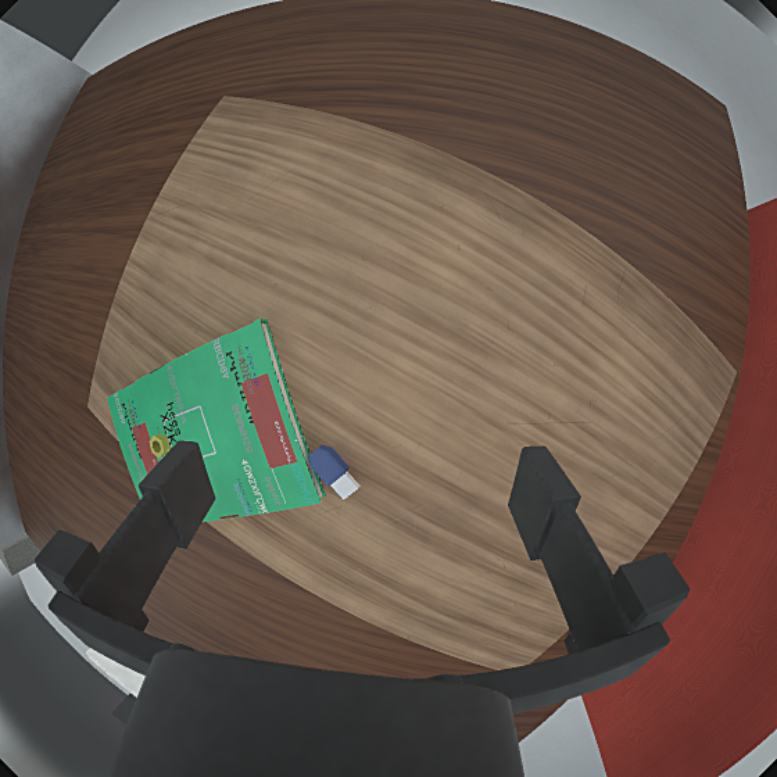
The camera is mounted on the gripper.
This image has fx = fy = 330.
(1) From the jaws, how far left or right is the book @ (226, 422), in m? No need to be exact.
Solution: 0.10 metres to the left
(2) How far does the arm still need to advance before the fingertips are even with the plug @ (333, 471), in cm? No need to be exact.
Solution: 9 centimetres
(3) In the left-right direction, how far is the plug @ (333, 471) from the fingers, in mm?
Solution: 24 millimetres to the left
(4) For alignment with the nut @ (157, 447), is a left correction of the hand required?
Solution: Yes
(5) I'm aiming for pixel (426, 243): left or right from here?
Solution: Right
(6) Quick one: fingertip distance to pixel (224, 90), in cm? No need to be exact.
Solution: 36 centimetres
